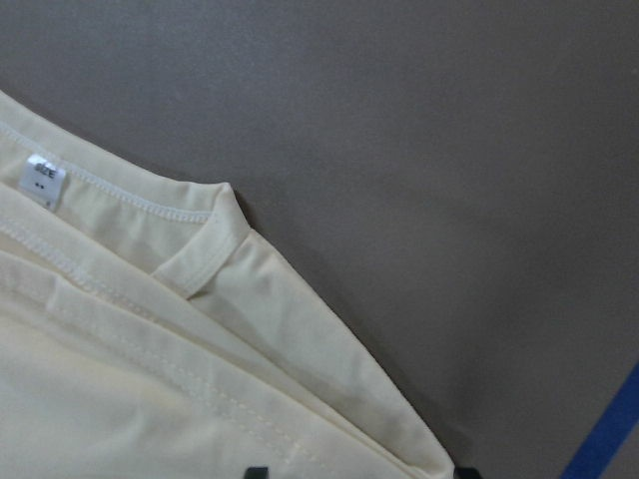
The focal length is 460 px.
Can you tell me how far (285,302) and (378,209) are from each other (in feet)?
0.17

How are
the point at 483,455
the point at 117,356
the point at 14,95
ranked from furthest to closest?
the point at 14,95
the point at 117,356
the point at 483,455

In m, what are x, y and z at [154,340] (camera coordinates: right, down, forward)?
(-0.067, 0.042, 0.187)

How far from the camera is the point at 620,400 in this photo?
0.16 meters

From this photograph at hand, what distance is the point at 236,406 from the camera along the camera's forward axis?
0.18 meters

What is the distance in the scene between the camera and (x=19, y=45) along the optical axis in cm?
21.2

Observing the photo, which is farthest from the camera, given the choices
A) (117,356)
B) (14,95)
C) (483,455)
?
(14,95)

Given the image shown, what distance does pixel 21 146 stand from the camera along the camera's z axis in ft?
0.68

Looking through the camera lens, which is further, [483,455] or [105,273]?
[105,273]

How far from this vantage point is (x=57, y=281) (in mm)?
196

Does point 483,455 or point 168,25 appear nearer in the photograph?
point 483,455

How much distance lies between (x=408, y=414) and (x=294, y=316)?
0.181ft

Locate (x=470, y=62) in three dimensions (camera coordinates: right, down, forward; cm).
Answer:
(5.6, -6.5, 17.2)

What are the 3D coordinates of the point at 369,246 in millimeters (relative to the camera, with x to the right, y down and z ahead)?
(19, 3, 177)

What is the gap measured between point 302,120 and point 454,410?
0.410 feet

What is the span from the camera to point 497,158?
0.17 metres

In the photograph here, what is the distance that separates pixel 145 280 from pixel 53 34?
0.12 m

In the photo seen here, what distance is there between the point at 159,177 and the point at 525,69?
0.489 feet

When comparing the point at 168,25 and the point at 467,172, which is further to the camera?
the point at 168,25

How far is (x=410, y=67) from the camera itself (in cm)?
17.6

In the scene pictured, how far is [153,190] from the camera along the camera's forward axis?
0.637ft

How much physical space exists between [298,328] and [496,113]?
0.11m

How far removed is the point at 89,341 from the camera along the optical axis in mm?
192
